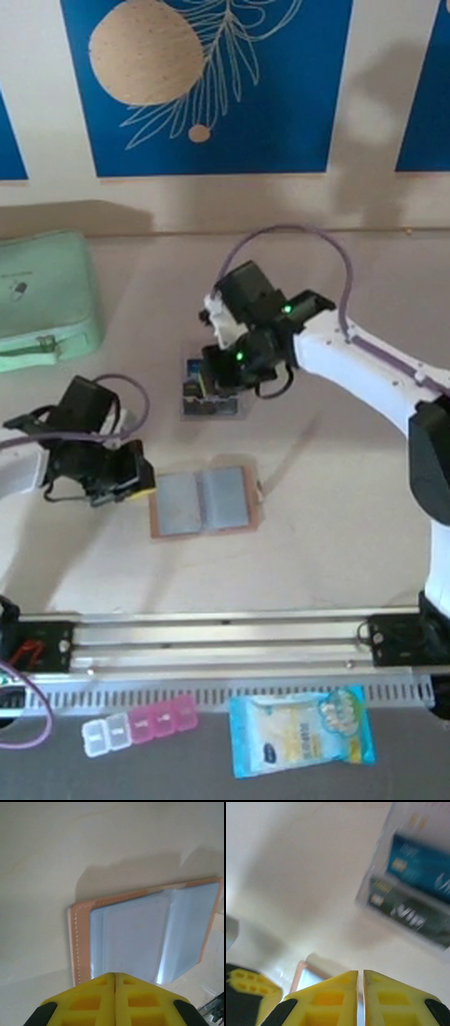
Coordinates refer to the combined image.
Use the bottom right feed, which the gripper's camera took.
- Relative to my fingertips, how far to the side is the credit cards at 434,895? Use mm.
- Looks like 57 mm right.
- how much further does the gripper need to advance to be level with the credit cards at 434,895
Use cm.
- That'd be 6.6 cm.
